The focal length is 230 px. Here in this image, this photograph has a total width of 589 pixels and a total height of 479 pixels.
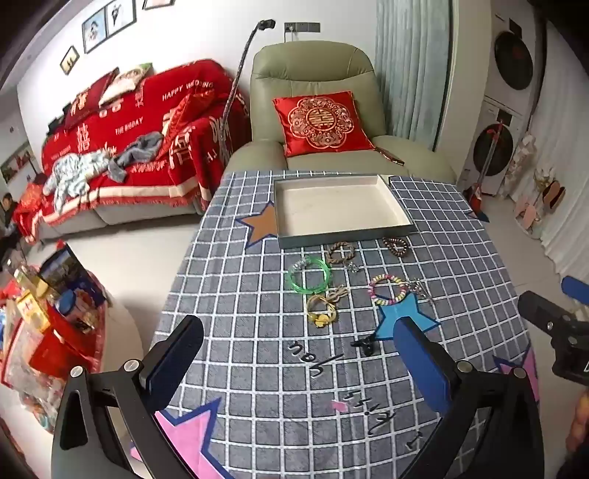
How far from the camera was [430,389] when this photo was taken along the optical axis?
0.067m

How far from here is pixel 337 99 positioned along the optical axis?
95.9 centimetres

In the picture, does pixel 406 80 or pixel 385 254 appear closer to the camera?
pixel 385 254

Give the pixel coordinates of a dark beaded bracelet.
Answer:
[396, 246]

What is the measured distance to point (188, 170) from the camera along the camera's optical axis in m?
0.926

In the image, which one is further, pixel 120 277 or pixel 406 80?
pixel 120 277

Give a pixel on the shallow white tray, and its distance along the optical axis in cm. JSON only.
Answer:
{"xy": [342, 206], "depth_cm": 53.0}

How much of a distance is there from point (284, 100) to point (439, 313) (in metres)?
1.122

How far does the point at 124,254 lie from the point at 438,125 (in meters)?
2.028

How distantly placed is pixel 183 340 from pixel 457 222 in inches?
25.16

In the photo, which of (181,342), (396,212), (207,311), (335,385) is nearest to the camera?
(181,342)

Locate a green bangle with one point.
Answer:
[309,275]

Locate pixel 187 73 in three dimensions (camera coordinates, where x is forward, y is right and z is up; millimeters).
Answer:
(1049, -742, 1213)

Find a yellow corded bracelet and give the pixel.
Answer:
[321,307]

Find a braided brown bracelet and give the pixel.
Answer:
[341, 252]

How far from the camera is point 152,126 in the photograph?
3.938 ft

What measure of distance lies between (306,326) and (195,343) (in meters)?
0.268

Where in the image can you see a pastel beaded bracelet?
[387, 289]

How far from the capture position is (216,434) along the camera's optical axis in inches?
9.13

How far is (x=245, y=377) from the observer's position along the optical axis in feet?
0.962

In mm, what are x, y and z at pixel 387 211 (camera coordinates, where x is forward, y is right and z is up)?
(518, 219, 99)

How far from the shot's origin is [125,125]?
1169 millimetres

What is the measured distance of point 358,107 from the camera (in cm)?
103.7
